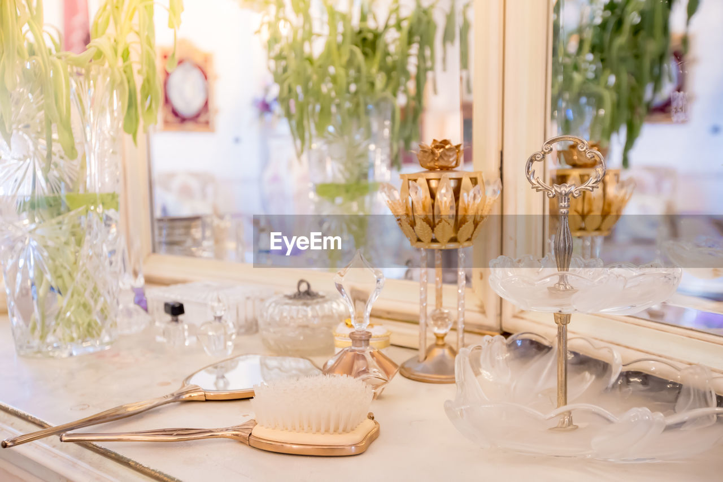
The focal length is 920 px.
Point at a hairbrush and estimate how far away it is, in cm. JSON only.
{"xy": [286, 420], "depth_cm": 65.3}
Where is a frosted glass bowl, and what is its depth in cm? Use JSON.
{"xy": [585, 285], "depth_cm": 61.9}
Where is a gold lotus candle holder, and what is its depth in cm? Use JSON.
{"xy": [439, 229], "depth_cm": 77.8}
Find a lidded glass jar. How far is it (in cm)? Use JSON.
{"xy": [301, 322], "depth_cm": 87.3}
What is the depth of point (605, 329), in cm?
78.6
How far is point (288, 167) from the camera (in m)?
1.061
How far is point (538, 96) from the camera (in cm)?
83.1
